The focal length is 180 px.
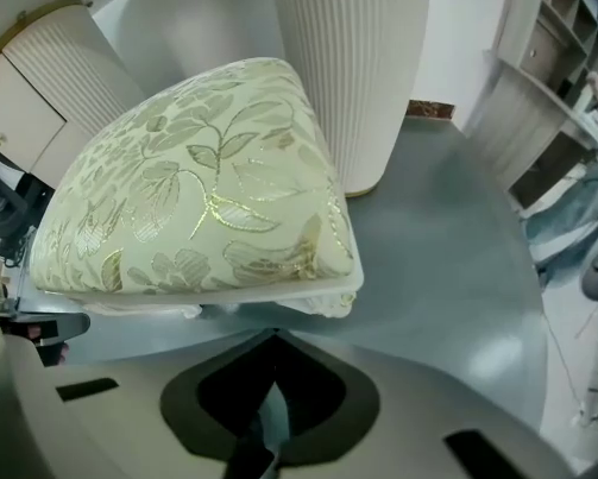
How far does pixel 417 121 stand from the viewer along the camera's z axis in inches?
27.91

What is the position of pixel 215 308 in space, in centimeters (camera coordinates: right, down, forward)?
(-22.3, 18.9, 43.7)

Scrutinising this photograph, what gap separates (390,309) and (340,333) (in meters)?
0.142

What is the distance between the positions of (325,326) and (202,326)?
12.94 inches

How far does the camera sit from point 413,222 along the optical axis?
1.683 ft

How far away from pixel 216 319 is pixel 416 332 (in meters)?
0.528

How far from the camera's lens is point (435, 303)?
16.62 inches

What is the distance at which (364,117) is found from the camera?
31.5 cm

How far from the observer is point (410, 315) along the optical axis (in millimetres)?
417

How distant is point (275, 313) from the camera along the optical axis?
0.432 meters

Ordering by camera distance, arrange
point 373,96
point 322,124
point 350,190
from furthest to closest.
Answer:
1. point 350,190
2. point 322,124
3. point 373,96

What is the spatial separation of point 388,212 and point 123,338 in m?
0.983

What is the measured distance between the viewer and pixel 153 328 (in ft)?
1.360

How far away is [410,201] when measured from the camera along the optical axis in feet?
1.775

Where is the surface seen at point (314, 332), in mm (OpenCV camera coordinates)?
(42, 226, 413)

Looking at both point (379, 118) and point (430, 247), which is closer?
point (379, 118)

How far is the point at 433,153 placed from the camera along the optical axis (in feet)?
2.043

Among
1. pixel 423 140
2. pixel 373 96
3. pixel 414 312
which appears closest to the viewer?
pixel 373 96

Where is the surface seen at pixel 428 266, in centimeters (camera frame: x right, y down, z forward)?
(36.9, 7.4, 46.1)

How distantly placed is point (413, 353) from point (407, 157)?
2.134 ft

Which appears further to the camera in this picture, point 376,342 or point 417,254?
point 417,254

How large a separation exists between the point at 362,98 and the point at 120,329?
3.124ft

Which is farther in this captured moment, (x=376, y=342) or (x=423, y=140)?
(x=423, y=140)
